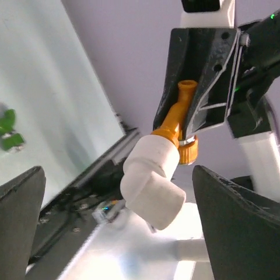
Q: Quick one: lateral offset from the jaws to the elbow at (153, 183)?
A: right by 2.4 cm
Q: Camera distance of the elbow at (153, 183)?
A: 17.1 cm
